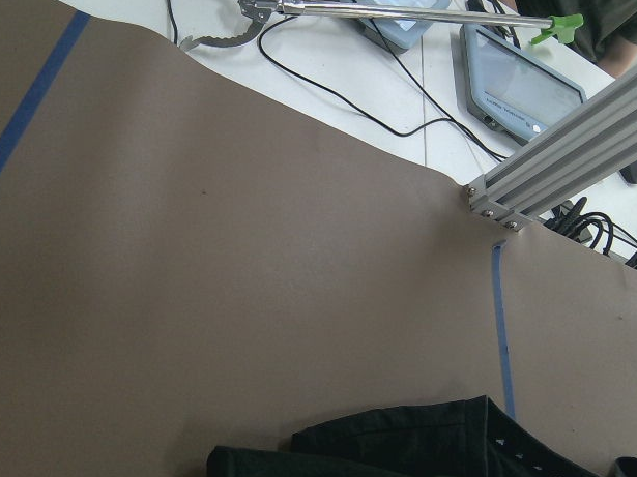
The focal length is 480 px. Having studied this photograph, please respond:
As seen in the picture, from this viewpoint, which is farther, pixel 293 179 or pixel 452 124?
pixel 452 124

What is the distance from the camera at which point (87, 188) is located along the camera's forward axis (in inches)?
11.74

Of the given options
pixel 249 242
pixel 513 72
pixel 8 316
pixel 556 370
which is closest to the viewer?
pixel 8 316

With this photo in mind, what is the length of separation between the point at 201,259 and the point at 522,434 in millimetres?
269

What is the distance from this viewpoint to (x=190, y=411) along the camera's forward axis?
0.886 ft

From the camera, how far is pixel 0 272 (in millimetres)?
255

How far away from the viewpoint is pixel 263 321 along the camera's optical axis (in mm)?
317

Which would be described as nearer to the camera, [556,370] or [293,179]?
[293,179]

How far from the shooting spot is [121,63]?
1.156 feet

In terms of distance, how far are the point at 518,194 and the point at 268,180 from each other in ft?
0.769

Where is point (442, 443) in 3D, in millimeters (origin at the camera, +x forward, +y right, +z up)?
(333, 86, -142)

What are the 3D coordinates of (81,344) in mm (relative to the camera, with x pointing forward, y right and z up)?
(258, -127, -57)

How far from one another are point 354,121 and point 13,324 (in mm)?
472

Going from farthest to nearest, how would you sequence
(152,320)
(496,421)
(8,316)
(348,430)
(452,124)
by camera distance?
(452,124) > (496,421) > (348,430) > (152,320) > (8,316)

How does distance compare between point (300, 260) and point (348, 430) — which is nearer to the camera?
point (348, 430)

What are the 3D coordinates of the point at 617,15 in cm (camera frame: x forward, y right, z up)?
(124.0, 77.2, 57.8)

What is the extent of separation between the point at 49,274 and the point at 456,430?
0.284 m

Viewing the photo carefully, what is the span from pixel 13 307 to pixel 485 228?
39.2 cm

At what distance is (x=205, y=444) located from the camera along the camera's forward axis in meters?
0.266

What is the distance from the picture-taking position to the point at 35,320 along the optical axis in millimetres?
253

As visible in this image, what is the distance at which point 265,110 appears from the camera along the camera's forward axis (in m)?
0.404

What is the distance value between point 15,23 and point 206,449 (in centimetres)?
30.6

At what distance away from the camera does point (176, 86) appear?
1.210ft
